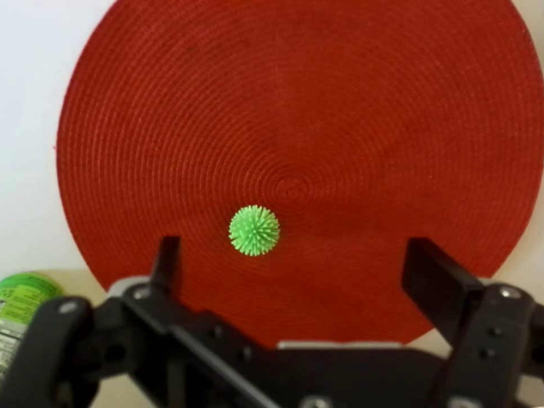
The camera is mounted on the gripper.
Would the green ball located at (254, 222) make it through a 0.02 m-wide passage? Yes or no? No.
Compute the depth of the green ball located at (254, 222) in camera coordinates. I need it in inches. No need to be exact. Estimated at 12 in.
